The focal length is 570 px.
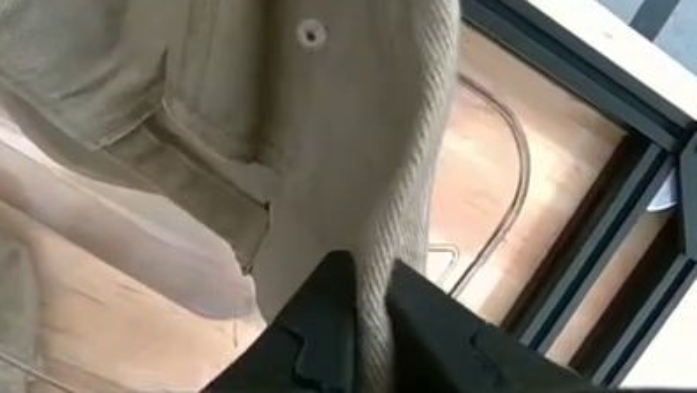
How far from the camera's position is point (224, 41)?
0.457 ft

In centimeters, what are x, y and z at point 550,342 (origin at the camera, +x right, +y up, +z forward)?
(10.7, -7.8, 31.6)

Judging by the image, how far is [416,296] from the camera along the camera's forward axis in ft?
0.28

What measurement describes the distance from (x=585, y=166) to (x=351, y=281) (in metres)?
0.25

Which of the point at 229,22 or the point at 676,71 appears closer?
the point at 229,22

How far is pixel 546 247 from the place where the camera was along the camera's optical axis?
0.31 meters

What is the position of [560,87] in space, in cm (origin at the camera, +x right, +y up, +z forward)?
(10.4, 5.4, 28.7)

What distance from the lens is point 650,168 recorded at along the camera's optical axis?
292 millimetres

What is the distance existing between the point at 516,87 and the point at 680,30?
42.95 inches

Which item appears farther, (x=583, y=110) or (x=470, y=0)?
(x=583, y=110)

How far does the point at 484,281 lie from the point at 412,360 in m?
0.25

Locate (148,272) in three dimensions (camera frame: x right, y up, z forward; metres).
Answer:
(-0.093, -0.035, 0.260)

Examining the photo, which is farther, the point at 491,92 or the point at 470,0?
the point at 491,92

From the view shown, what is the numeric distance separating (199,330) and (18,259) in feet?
0.29

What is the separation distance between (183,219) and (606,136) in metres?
0.21

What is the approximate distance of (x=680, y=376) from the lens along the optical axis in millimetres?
354

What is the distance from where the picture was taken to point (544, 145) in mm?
295

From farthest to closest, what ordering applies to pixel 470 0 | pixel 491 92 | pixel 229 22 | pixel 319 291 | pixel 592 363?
pixel 592 363 > pixel 491 92 > pixel 470 0 > pixel 229 22 > pixel 319 291

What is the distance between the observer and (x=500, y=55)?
27.6cm

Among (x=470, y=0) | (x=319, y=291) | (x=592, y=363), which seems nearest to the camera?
(x=319, y=291)

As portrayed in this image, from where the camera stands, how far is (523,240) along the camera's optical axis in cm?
31.0

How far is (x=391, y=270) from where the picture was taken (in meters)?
0.09

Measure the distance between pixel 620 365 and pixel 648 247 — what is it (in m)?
0.07
